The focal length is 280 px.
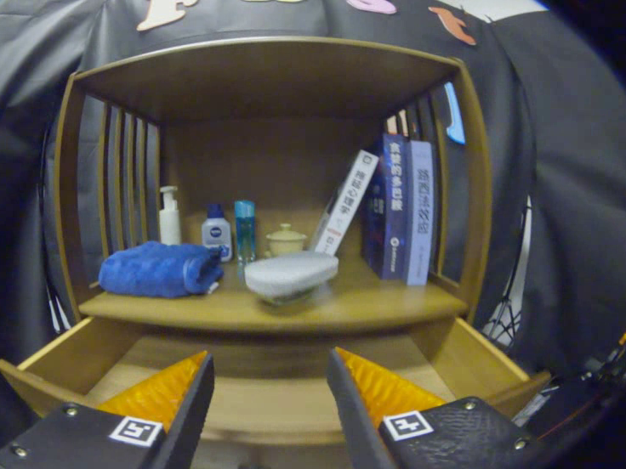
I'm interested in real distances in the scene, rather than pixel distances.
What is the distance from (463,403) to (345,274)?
39.9 cm

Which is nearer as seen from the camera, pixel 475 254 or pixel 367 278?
pixel 475 254

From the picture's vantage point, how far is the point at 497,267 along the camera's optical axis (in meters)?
0.89

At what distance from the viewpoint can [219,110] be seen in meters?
0.52

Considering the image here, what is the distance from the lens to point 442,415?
6.7 centimetres

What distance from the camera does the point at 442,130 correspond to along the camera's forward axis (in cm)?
38.9

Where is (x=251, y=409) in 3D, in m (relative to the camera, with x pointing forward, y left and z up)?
(0.261, 0.064, -0.237)

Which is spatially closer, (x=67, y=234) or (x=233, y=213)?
(x=67, y=234)

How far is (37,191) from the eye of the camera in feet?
1.53

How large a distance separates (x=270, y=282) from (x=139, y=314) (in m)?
0.18

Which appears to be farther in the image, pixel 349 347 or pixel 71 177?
pixel 349 347

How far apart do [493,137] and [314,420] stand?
1.01 meters

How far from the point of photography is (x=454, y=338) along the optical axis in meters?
0.31

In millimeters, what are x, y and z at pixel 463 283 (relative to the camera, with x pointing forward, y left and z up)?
(340, -209, -72)

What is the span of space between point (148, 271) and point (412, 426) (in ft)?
1.22

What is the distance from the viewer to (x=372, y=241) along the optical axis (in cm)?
52.8

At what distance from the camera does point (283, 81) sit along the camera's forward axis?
40.5cm
